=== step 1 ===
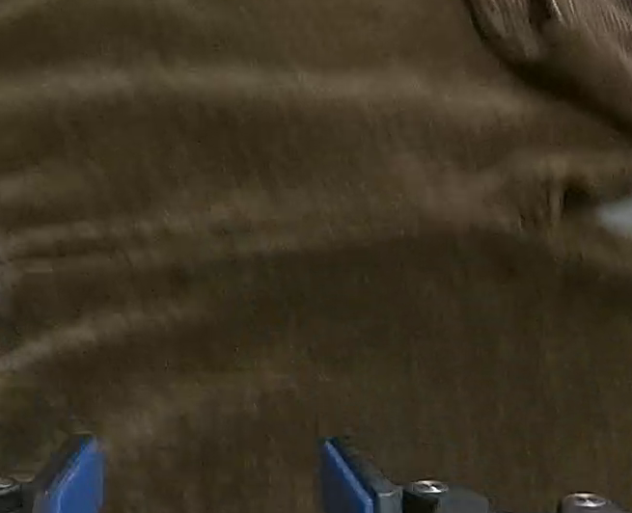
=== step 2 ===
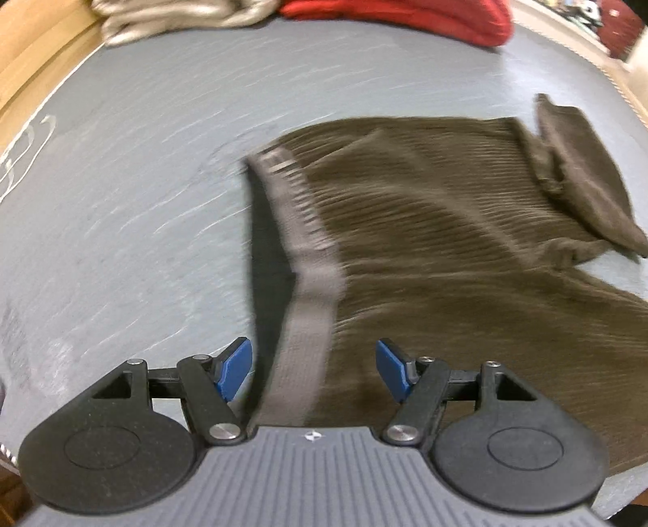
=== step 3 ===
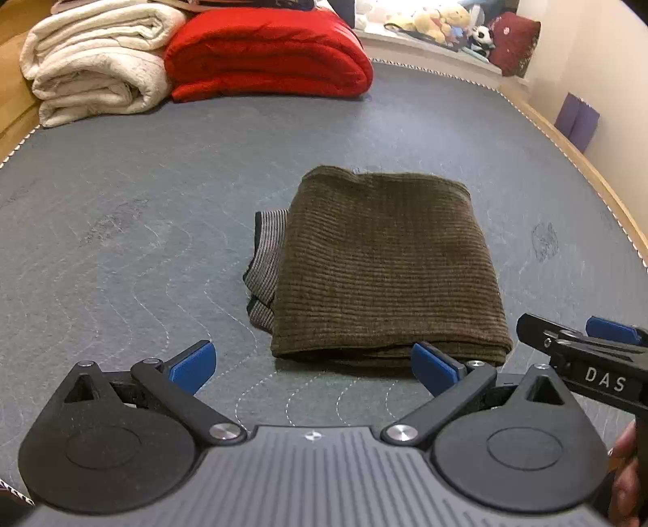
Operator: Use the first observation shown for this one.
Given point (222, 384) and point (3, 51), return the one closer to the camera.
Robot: point (222, 384)
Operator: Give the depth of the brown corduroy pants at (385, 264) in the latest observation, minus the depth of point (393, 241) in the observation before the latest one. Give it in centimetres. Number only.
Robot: 6.1
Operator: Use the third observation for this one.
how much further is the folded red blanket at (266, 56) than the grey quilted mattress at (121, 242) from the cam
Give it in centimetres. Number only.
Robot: 29.1
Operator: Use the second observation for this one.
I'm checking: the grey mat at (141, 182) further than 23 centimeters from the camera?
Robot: Yes.
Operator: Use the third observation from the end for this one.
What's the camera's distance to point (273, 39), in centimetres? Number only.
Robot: 34.8
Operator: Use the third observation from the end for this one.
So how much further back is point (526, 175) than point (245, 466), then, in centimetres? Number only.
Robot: 10.5
